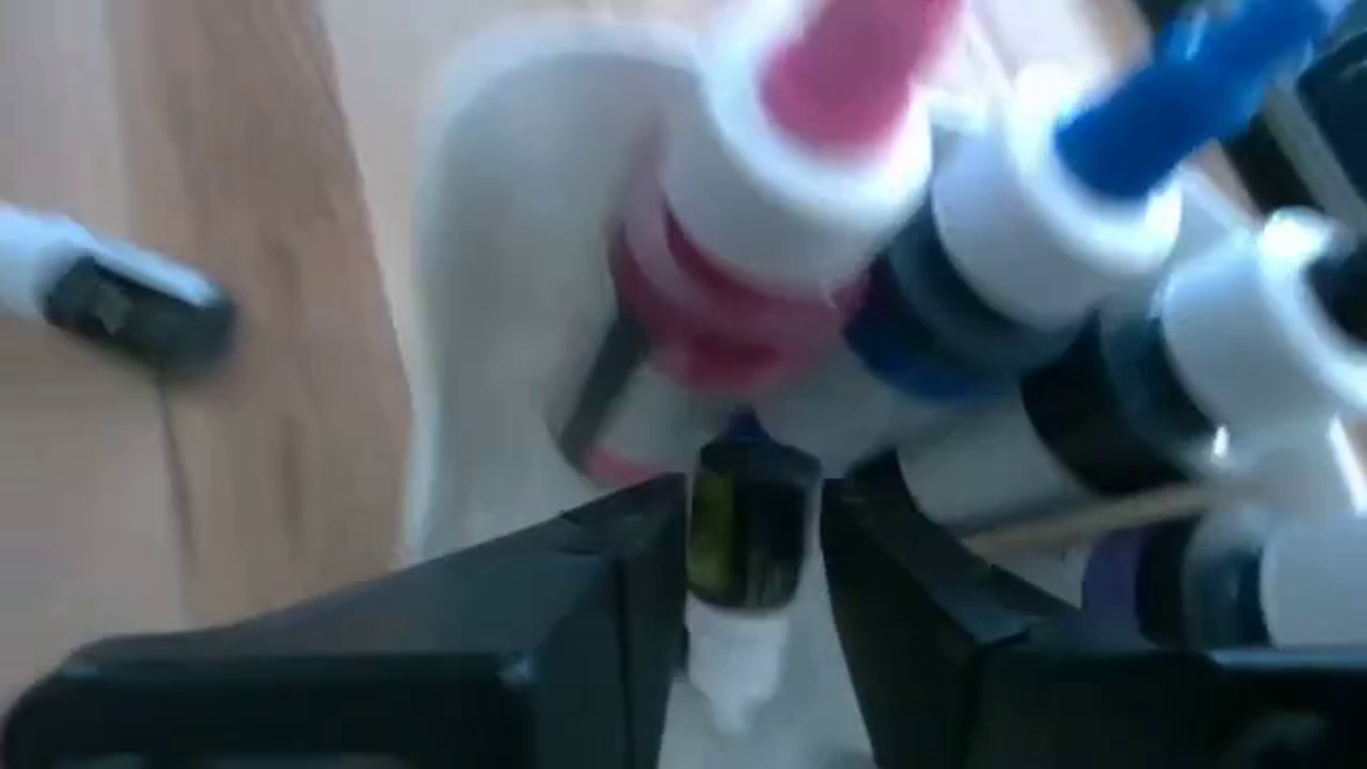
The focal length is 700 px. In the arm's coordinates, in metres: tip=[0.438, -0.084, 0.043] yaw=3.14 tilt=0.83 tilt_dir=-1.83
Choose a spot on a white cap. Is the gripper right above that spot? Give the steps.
White cap: at (737, 641)
Spot straight below the gripper: (762, 503)
Gap right in the picture ≈ 0.003 m
Gap up in the picture ≈ -0.019 m
Picture right, in the arm's axes = (cos(yaw), sin(yaw)) = (cos(3.14), sin(3.14)) = (-1.000, 0.002)
Picture up, in the arm's axes = (-sin(yaw), cos(yaw)) = (-0.002, -1.000)
Move = gap right × picture right + gap up × picture up = 0.003 × (-1.000, 0.002) + (-0.019) × (-0.002, -1.000) = (-0.003, 0.019) m
New position = tip + move = (0.438, -0.084) + (-0.003, 0.019) = (0.435, -0.065) m
Length of the move = √((-0.003)² + 0.019²) = 0.019 m
Lined up (within 0.02 m)? 0.019 < 0.02, so yes
